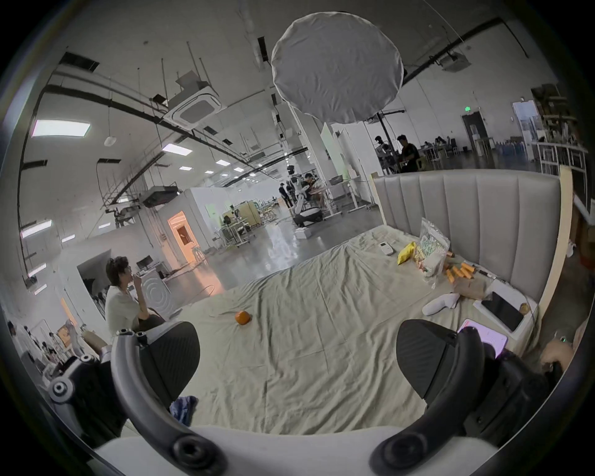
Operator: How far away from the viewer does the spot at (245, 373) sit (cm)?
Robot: 48.0 cm
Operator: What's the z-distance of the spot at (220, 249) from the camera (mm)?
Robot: 6626 mm
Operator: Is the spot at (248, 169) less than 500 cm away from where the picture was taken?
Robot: Nope
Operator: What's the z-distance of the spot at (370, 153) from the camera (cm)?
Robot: 251.9 cm
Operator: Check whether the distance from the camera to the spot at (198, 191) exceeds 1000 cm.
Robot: Nope
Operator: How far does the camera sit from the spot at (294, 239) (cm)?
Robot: 371.0 cm
